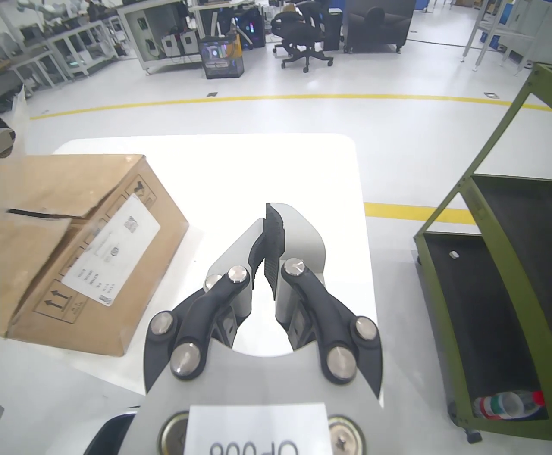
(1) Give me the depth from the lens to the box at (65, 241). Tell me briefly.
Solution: The box at (65, 241) sits 8.3 inches from the camera.
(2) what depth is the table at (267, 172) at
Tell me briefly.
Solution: The depth of the table at (267, 172) is 18.8 inches.
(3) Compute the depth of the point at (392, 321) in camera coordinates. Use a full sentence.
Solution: The point at (392, 321) appears at a camera distance of 30.7 inches.
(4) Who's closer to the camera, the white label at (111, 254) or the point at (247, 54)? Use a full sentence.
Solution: The nearer to the camera, of the white label at (111, 254) and the point at (247, 54), is the white label at (111, 254).
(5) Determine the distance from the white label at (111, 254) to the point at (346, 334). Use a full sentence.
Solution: In the real scene, the white label at (111, 254) and the point at (346, 334) are separated by 11.4 inches, point to point.
